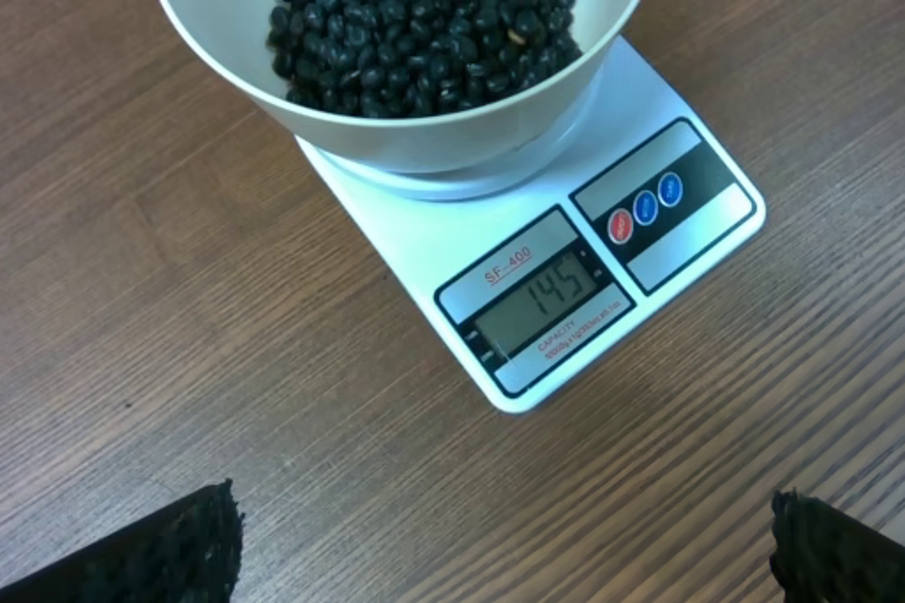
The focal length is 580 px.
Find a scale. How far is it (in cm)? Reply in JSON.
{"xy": [544, 245], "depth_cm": 24.4}
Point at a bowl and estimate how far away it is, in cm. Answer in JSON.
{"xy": [434, 143], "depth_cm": 18.1}
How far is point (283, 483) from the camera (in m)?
0.240
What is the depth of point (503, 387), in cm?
23.4
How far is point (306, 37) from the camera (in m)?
0.231
